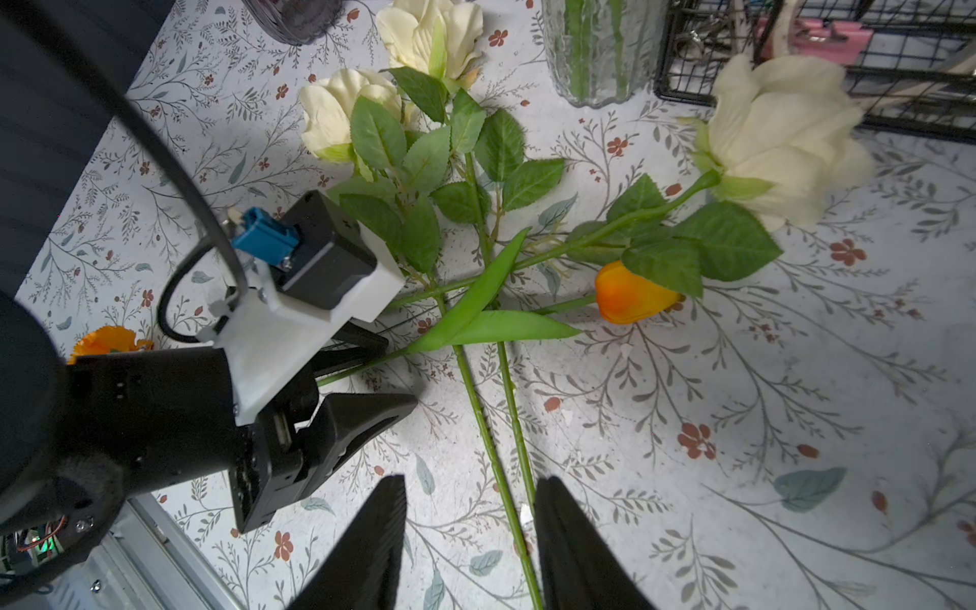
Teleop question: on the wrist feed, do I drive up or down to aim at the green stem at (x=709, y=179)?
To line up on the green stem at (x=709, y=179), the camera view shows the gripper should go up.
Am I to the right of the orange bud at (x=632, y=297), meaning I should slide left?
no
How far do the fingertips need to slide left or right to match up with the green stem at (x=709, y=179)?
Laterally, the green stem at (x=709, y=179) lies away from the gripper tips by 13.3 cm to the right.
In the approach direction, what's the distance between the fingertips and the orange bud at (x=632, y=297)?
Ignoring sideways offset, the orange bud at (x=632, y=297) is ahead of the fingertips along the gripper's pointing direction by 10.3 cm.
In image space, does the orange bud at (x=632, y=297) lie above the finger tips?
Yes.
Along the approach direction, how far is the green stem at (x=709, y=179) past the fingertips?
Projected onto the approach axis, the distance from the fingertips to the green stem at (x=709, y=179) comes to 14.1 cm.
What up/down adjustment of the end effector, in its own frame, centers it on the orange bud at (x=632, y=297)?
The gripper's vertical error to the orange bud at (x=632, y=297), expressed in its own frame, is 0.6 cm up.
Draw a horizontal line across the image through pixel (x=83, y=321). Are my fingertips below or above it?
The fingertips appear below pixel (x=83, y=321) in the image.
